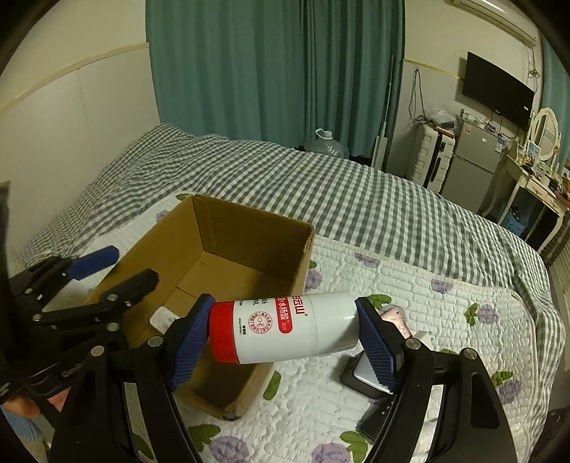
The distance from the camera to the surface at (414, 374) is 5 cm.
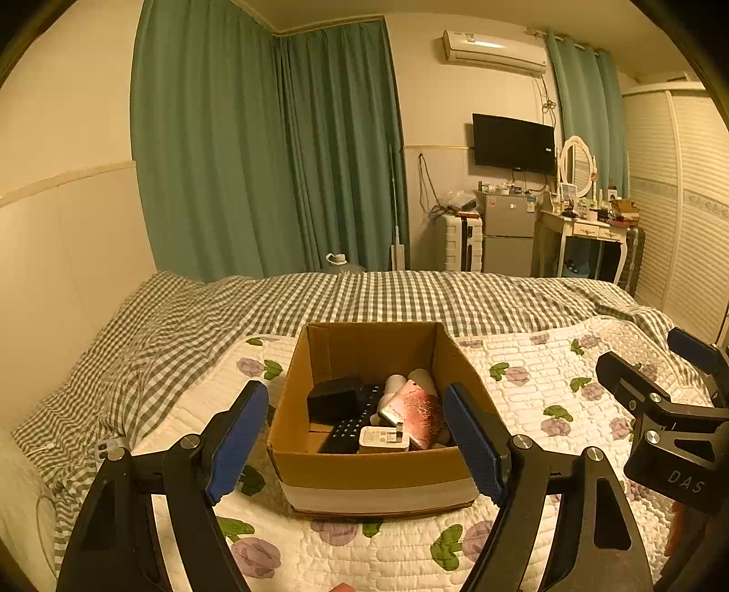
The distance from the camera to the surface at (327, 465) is 18 cm.
